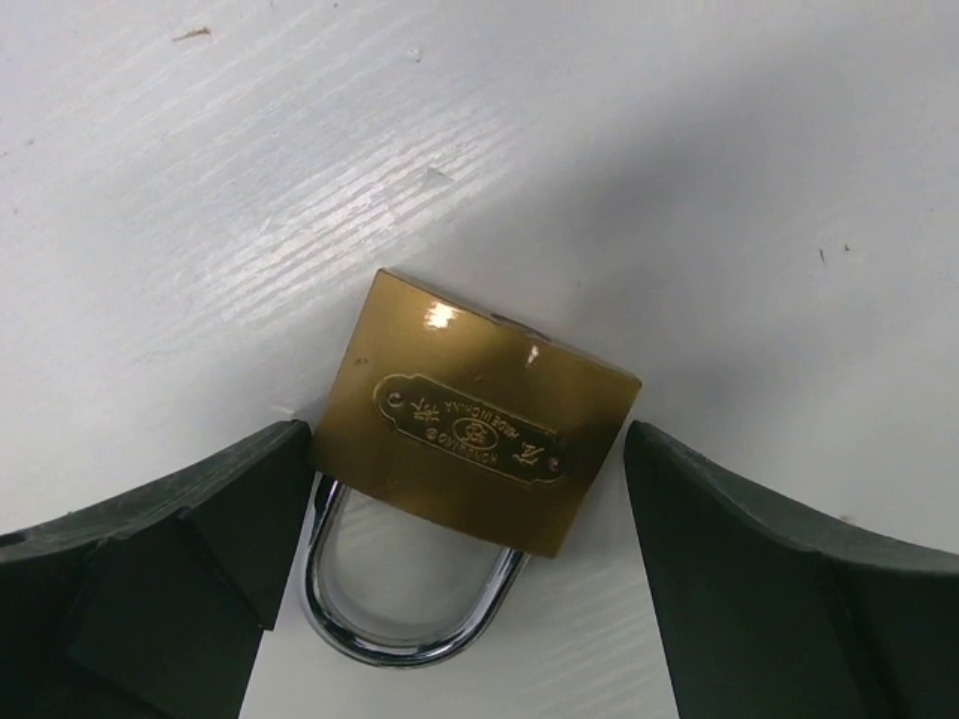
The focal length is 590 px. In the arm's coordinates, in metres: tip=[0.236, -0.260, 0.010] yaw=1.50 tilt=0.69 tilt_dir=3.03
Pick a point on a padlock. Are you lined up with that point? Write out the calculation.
Padlock: pixel (468, 420)
Going straight down, the gripper lands at: (467, 428)
Error right in the picture ≈ 0.001 m
Error up in the picture ≈ 0.007 m
Picture right, in the arm's axes = (cos(yaw), sin(yaw)) = (cos(1.50), sin(1.50)) = (0.071, 0.997)
Picture up, in the arm's axes = (-sin(yaw), cos(yaw)) = (-0.997, 0.071)
Move = error right × picture right + error up × picture up = 0.001 × (0.071, 0.997) + 0.007 × (-0.997, 0.071) = (-0.007, 0.001) m
Target = tip + move = (0.236, -0.260) + (-0.007, 0.001) = (0.229, -0.259) m
Distance to move = √((-0.007)² + 0.001²) = 0.007 m
Lined up (within 0.02 m)? 0.007 < 0.02, so yes
